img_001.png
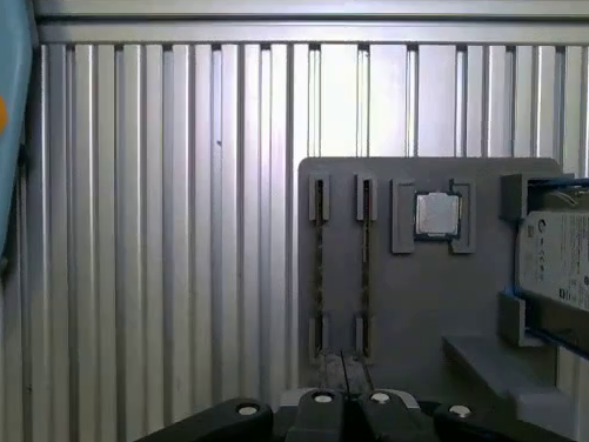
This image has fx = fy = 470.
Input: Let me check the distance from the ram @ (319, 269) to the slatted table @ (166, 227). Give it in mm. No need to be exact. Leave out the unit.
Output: 129
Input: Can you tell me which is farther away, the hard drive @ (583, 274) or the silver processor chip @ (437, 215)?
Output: silver processor chip
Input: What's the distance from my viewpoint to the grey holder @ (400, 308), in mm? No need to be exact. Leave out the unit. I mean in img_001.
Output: 369
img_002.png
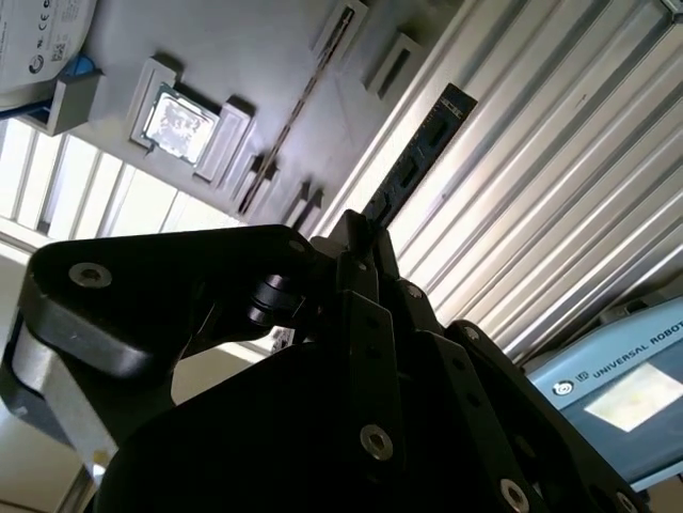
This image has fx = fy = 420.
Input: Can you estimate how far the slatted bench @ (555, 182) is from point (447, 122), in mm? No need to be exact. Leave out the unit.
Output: 199
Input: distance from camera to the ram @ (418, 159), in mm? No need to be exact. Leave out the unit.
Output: 139
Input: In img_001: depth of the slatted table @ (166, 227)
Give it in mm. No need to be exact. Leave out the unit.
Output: 381
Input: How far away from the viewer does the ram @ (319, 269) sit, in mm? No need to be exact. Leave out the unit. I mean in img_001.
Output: 369
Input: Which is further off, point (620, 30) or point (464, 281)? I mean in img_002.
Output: point (464, 281)
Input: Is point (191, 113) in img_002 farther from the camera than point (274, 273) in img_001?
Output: No.
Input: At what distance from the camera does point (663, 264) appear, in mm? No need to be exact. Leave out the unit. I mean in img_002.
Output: 328
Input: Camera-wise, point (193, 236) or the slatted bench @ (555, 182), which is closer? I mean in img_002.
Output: point (193, 236)
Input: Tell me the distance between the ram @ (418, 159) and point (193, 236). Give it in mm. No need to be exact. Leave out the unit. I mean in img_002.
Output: 79
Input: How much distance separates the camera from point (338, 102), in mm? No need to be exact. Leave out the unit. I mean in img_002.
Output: 260
